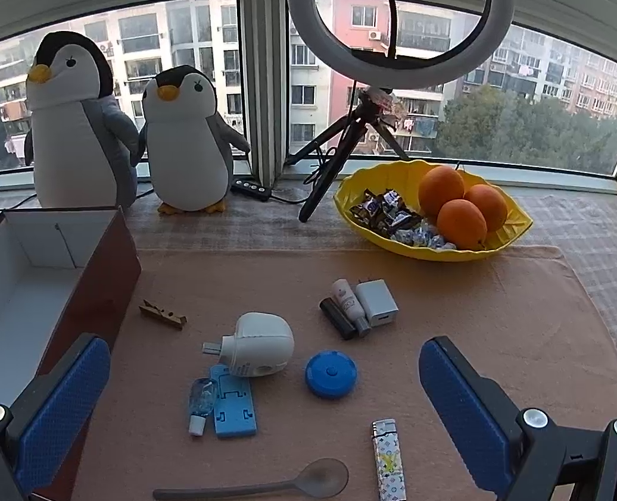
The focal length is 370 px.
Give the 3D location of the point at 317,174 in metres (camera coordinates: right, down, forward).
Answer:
(0.014, -0.115, 0.554)

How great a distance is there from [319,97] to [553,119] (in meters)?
0.498

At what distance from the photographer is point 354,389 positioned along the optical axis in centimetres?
34.1

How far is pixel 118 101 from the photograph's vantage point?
1.544 ft

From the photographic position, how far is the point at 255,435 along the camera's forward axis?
0.299 meters

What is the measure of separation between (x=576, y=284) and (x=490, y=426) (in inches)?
20.92

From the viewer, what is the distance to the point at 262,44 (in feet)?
1.429

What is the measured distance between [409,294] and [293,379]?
17.7cm

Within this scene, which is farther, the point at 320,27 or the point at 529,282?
the point at 529,282

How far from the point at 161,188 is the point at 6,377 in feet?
1.116

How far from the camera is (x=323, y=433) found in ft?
1.002

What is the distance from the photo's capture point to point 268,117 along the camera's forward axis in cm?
51.2

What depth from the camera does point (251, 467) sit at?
27.6 cm

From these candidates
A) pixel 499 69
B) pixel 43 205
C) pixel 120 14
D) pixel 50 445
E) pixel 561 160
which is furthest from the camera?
pixel 561 160

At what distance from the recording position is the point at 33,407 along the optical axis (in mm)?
63

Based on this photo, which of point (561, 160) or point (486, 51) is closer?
point (486, 51)

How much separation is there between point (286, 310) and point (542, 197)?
0.572m

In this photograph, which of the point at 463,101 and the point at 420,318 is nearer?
the point at 420,318

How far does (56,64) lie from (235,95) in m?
0.286

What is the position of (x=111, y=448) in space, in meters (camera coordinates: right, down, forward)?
(-0.173, 0.187, 0.267)

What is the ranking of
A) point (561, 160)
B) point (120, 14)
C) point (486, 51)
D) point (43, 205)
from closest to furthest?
point (486, 51)
point (120, 14)
point (43, 205)
point (561, 160)

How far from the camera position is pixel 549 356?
364 millimetres

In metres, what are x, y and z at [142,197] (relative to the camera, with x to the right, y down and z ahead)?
(-0.274, -0.086, 0.562)
